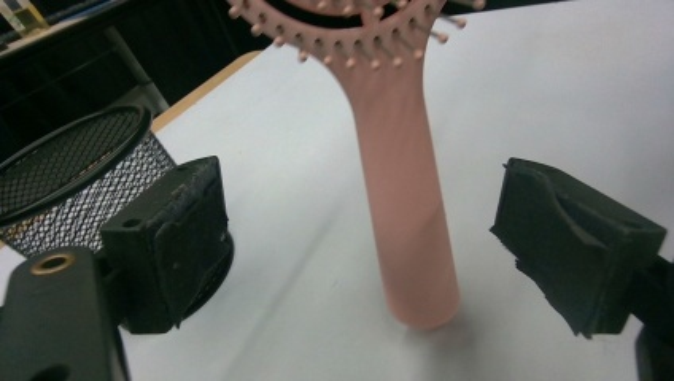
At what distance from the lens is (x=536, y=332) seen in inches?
5.51

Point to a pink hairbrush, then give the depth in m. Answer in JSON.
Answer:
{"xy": [409, 197], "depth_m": 0.111}

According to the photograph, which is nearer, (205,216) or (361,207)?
(205,216)

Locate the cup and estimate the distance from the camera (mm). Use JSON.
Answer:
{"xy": [80, 183], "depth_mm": 136}

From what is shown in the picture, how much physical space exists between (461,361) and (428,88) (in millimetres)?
236

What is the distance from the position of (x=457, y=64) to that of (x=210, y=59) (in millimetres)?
2096

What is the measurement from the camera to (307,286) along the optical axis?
0.619 ft

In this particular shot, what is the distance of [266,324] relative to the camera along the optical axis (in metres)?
0.178

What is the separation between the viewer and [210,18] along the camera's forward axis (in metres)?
1.995

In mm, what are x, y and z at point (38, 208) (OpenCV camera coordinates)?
(-115, 7, 132)

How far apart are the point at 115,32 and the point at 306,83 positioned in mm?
1455

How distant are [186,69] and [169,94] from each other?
34.8 centimetres

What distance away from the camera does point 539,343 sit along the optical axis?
0.449ft

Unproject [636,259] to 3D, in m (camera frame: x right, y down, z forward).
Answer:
(0.057, 0.013, 0.065)

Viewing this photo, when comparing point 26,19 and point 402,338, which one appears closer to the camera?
point 402,338

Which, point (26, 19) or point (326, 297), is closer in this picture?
point (326, 297)

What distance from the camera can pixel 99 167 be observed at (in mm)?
141

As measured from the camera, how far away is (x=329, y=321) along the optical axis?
17.0 cm

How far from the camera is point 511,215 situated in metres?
0.091
